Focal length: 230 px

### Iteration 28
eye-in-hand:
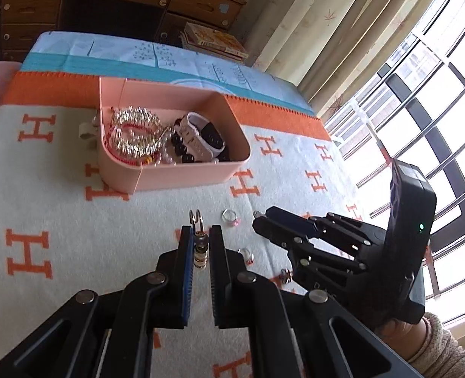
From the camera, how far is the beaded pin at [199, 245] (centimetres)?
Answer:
12.4 centimetres
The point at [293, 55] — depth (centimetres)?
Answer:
71.3 centimetres
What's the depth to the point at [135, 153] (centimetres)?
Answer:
23.7 centimetres
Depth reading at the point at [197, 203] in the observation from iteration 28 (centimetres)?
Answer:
26.7 centimetres
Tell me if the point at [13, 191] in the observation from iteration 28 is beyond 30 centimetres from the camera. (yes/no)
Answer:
No

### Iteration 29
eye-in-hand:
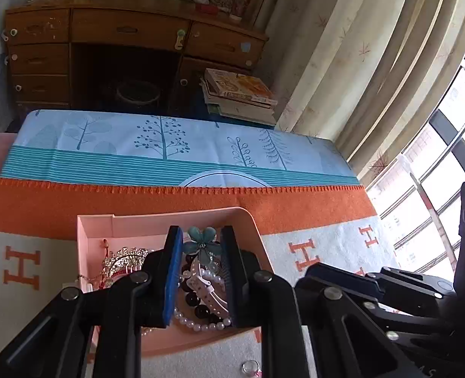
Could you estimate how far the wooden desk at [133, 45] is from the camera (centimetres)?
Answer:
74.5 centimetres
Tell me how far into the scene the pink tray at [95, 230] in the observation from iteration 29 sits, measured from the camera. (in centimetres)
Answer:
20.0 centimetres

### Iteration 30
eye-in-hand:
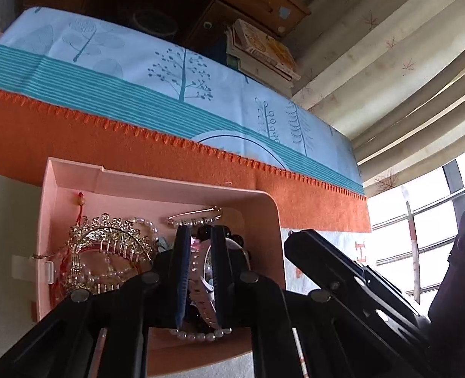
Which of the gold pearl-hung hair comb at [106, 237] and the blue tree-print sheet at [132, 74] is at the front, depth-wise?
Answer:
The gold pearl-hung hair comb
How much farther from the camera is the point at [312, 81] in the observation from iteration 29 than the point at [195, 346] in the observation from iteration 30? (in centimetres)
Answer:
55.9 centimetres
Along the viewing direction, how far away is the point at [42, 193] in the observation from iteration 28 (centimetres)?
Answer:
17.4 centimetres
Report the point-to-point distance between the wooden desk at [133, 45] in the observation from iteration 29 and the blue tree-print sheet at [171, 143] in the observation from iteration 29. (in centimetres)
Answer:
71.2 centimetres
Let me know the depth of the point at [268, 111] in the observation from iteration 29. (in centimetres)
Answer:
85.0 centimetres
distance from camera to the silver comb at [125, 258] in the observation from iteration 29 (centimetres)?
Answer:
20.0 centimetres
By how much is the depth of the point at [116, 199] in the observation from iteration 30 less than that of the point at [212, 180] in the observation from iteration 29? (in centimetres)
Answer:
16.7 centimetres
